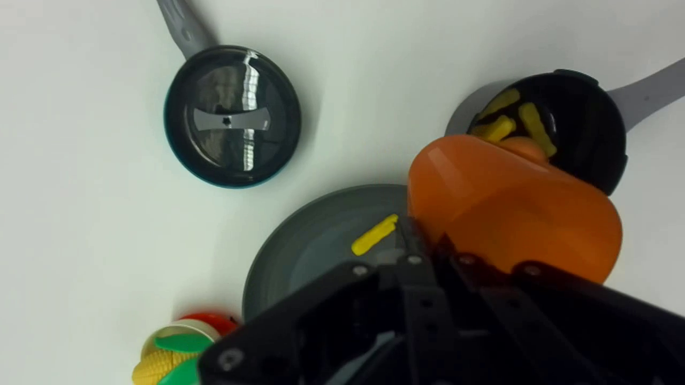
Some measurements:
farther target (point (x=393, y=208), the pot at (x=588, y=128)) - Point (x=393, y=208).
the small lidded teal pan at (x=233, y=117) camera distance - 325 mm.
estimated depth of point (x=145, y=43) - 341 mm.
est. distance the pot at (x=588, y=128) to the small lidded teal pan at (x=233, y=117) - 274 mm.
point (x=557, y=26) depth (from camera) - 331 mm.
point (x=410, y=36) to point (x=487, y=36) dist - 65 mm.
